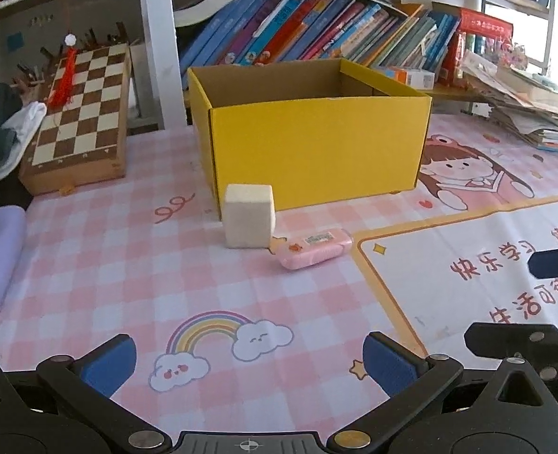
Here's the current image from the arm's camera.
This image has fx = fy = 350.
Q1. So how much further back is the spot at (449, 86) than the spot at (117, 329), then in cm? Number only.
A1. 48.7

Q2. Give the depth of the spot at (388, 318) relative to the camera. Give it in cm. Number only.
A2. 25.5

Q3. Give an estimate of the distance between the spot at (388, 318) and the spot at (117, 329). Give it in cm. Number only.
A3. 20.9

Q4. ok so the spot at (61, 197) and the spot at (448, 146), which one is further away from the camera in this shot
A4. spot at (448, 146)

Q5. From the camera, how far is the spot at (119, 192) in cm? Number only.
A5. 39.9

